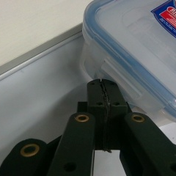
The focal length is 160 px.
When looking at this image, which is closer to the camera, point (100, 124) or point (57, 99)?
point (100, 124)

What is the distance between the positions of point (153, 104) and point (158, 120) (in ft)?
0.05

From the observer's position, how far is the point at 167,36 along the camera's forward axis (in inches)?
4.05

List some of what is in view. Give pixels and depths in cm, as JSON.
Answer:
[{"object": "container", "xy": [164, 55], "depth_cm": 9.5}]

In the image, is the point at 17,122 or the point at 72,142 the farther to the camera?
the point at 17,122

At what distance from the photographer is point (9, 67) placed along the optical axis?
11.6 centimetres

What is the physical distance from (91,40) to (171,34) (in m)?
0.06

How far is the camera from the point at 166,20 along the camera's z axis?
0.11 meters

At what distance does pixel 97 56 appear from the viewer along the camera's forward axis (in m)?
0.09

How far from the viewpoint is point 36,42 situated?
0.12 metres

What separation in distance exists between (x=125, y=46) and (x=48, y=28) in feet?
0.24

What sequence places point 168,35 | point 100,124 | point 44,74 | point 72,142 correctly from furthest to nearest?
point 44,74 → point 168,35 → point 100,124 → point 72,142

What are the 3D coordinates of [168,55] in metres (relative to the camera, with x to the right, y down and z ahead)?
(0.049, -0.020, 0.096)

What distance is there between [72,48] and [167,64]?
0.274 ft

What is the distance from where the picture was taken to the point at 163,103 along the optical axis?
78 mm

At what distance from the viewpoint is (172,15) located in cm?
11.3

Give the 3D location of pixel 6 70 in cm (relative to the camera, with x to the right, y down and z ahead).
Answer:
(-6.0, -1.3, 11.6)

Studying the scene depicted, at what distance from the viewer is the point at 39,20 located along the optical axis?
0.438ft
